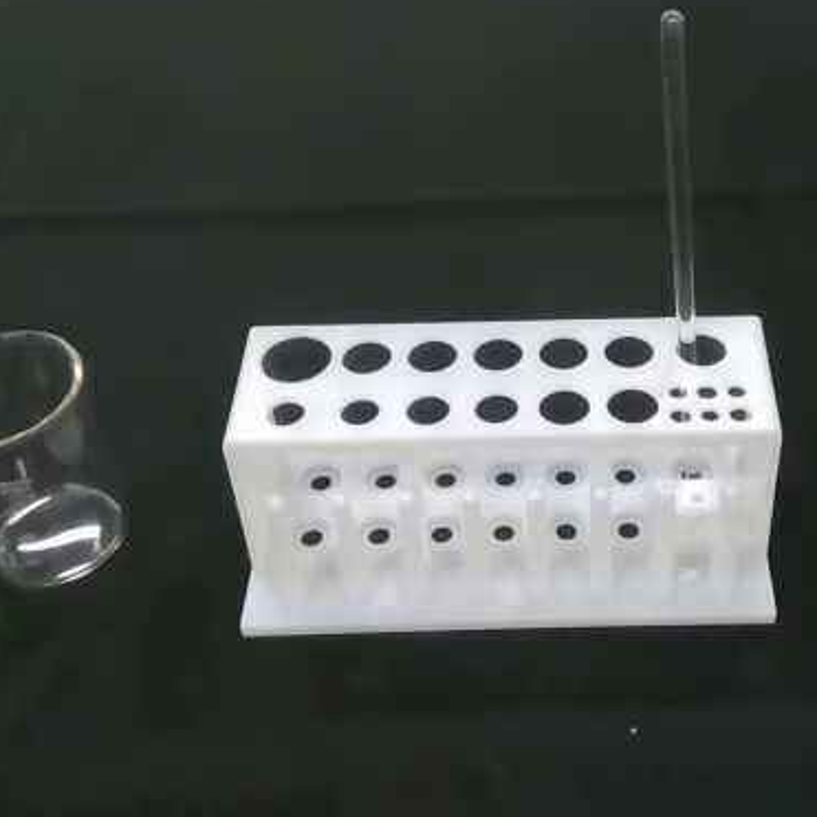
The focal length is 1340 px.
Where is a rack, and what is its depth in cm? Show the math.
Position in the image: (514, 498)
Opposite edges: (233, 482), (776, 468)
Apparent size = √((776 − 233)² + (482 − 468)²) = 543 px
Physical size ≈ 22.8 cm
Distance from the camera = focal length × physical size / apparent size = 1340 × 22.8 / 543 = 56.3 cm
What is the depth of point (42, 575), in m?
0.60
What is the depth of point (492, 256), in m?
0.77
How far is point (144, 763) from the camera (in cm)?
53.9
